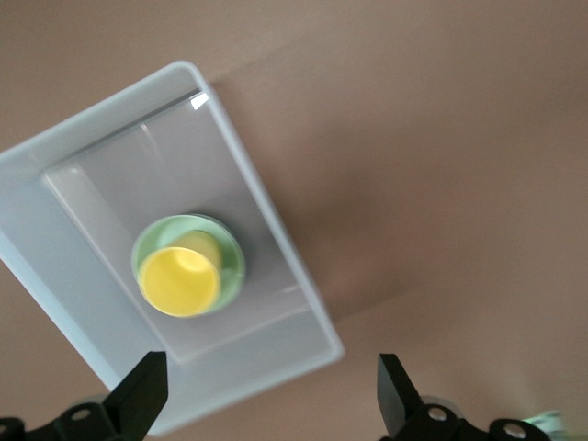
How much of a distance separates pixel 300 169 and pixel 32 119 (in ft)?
0.98

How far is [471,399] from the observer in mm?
534

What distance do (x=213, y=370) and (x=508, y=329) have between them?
408 millimetres

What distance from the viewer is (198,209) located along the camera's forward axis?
1.384 feet

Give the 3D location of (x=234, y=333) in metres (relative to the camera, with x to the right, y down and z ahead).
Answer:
(-0.083, 0.147, 0.477)

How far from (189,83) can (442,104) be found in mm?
274

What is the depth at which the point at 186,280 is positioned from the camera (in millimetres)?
356

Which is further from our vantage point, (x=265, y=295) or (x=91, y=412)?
(x=265, y=295)

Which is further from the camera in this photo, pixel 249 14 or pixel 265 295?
pixel 265 295

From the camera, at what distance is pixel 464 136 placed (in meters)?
0.41

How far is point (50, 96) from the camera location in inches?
14.86

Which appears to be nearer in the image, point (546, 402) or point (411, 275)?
point (411, 275)

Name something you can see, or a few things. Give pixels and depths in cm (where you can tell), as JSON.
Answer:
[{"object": "clear bin", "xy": [277, 231]}, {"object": "cup", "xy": [179, 280], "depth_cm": 35.4}, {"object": "bowl", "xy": [231, 254], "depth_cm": 40.7}]

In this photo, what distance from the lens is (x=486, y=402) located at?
0.54 metres

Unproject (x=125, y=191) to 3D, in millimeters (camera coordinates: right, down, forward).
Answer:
(-199, -38, 411)

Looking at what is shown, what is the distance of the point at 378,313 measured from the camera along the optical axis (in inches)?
18.88

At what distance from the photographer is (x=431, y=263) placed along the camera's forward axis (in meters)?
0.46

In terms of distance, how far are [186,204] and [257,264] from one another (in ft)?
0.37
